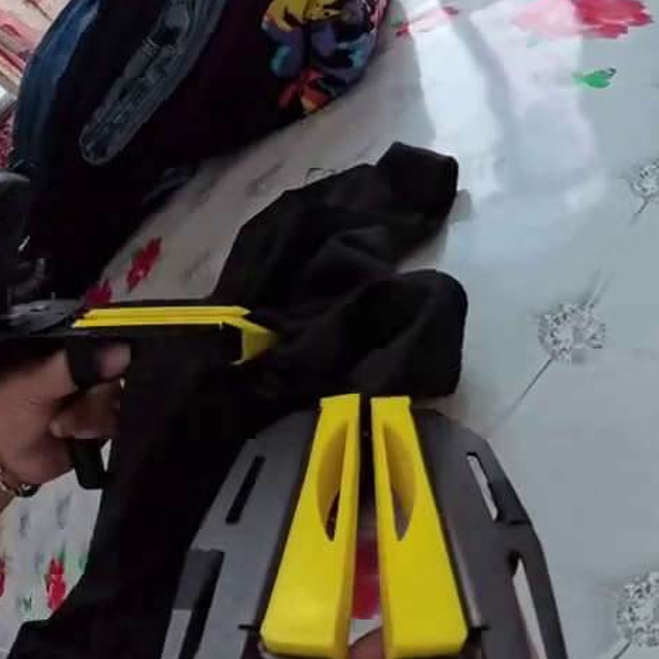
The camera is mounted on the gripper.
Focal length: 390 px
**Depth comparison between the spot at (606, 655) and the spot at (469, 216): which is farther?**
The spot at (469, 216) is further away.

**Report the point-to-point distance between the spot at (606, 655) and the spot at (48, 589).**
Estimated: 60.3cm.

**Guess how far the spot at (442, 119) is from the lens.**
Approximately 31.0cm.

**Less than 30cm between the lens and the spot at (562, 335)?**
Yes

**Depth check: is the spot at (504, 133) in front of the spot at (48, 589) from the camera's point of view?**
Yes

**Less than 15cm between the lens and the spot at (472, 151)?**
No

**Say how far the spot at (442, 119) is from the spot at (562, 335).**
I'd say 22.2cm.

